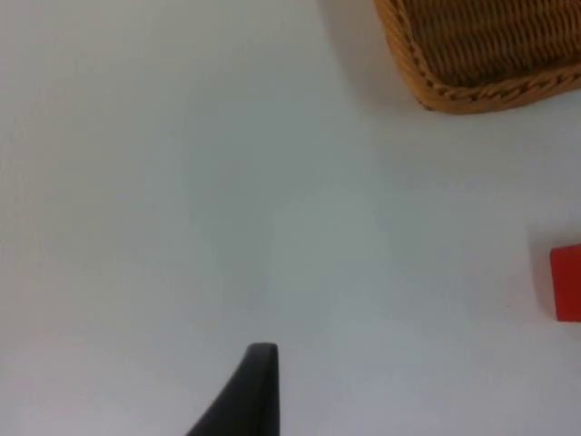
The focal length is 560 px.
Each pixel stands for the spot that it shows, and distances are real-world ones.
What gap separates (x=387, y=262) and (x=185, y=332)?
13.5 centimetres

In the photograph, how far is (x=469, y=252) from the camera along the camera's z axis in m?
0.37

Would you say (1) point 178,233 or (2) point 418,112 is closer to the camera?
(1) point 178,233

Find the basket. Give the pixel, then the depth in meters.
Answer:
[472, 64], 0.378 meters

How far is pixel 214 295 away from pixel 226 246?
31mm

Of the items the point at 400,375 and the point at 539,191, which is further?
the point at 539,191

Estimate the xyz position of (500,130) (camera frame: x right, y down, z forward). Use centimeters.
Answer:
(14.2, -6.7, 38.5)

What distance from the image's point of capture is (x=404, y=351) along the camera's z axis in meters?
0.35

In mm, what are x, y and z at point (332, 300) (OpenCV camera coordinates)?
(25, 46, 354)

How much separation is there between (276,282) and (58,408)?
14.6 centimetres

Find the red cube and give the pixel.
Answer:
[567,282]

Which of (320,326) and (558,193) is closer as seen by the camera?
(320,326)

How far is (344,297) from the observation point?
355 mm

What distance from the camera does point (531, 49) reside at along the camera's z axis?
386mm

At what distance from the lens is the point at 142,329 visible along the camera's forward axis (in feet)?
1.11

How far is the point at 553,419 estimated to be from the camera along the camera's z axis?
0.36 metres

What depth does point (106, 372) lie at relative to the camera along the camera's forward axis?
33.2 cm

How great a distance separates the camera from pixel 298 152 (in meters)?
0.37

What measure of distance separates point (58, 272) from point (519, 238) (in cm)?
29.5
